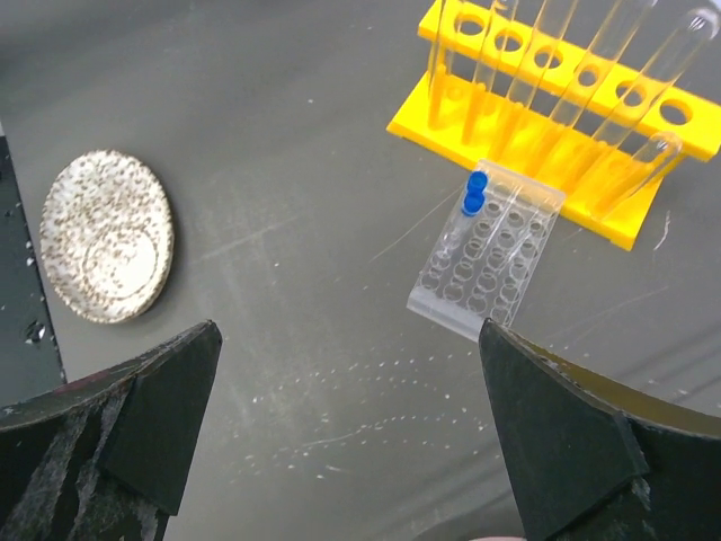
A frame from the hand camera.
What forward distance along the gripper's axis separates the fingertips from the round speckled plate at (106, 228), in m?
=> 0.200 m
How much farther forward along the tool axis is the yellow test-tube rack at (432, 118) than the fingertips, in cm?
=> 27.0 cm
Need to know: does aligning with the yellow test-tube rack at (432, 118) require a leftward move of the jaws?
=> no
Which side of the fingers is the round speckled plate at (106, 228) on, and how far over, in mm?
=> 220 mm to the left
